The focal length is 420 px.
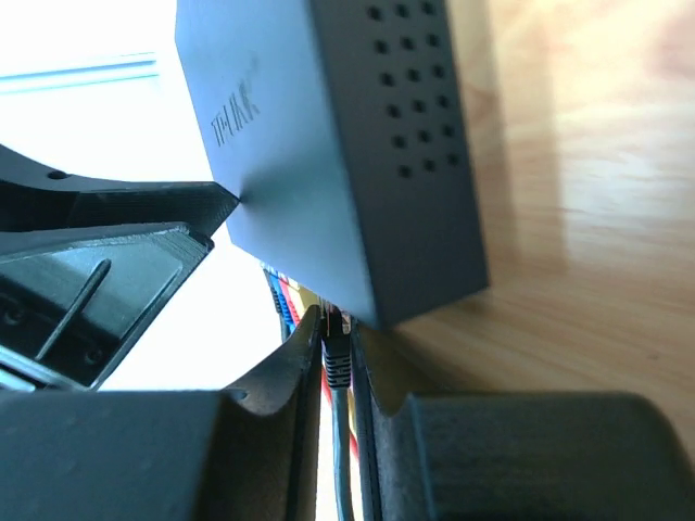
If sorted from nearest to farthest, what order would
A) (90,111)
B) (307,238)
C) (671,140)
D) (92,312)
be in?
(671,140) → (307,238) → (92,312) → (90,111)

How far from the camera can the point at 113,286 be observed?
0.479 ft

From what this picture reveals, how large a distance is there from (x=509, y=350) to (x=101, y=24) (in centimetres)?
58.4

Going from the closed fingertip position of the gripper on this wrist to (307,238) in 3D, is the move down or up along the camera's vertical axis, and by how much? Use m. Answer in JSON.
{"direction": "up", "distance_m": 0.025}

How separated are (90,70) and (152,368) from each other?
1.595 ft

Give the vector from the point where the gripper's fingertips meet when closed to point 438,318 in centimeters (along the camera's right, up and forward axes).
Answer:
(2.4, 0.6, -4.8)

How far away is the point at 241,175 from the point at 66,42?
1.764ft

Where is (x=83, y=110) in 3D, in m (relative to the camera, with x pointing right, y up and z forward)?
(-0.394, 0.225, 0.630)

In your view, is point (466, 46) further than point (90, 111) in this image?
No

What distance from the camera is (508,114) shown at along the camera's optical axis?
0.064 m

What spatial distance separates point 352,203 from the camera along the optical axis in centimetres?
6.6

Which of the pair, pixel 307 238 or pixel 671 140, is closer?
pixel 671 140

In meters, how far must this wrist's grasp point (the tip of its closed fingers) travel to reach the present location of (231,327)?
0.664

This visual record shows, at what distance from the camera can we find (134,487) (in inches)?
1.15

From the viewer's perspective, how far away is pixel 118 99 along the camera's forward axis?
2.119ft

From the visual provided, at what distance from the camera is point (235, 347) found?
78.4 cm

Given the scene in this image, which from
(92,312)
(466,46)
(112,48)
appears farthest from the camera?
(112,48)

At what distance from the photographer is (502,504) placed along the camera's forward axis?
0.028 metres

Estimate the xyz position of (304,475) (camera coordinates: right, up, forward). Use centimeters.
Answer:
(-0.6, -3.1, 6.0)

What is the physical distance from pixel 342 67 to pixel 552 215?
38 millimetres

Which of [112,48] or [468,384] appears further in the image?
[112,48]

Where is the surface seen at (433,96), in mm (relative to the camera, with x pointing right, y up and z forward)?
(15, 27, 69)

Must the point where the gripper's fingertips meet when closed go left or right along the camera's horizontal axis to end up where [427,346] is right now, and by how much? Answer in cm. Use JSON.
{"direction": "right", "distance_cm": 2.3}

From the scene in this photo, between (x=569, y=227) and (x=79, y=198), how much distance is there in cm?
17.0

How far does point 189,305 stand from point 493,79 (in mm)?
742

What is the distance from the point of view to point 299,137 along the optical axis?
7.8cm

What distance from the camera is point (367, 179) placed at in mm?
67
